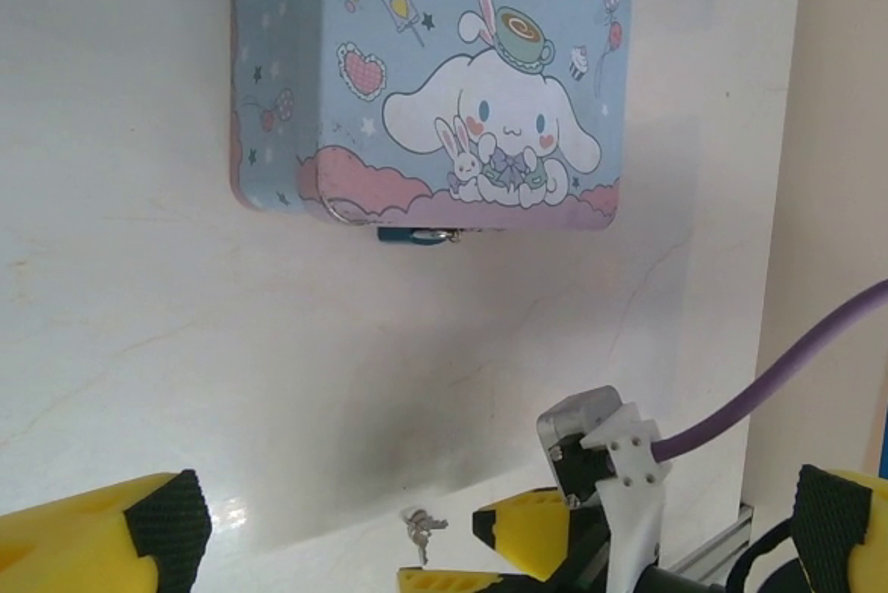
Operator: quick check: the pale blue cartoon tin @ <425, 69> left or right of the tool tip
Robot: Hmm, left.
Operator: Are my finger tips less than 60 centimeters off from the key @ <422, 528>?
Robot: Yes
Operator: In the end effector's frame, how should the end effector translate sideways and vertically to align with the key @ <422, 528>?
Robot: It's 40 millimeters to the left and 206 millimeters down.
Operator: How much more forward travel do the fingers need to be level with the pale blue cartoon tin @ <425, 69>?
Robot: Around 156 millimeters to go.
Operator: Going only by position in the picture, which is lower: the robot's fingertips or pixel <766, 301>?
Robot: In the picture, the robot's fingertips appear lower than pixel <766, 301>.
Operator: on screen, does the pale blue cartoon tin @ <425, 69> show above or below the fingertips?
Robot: The pale blue cartoon tin @ <425, 69> appears above the fingertips in the image.
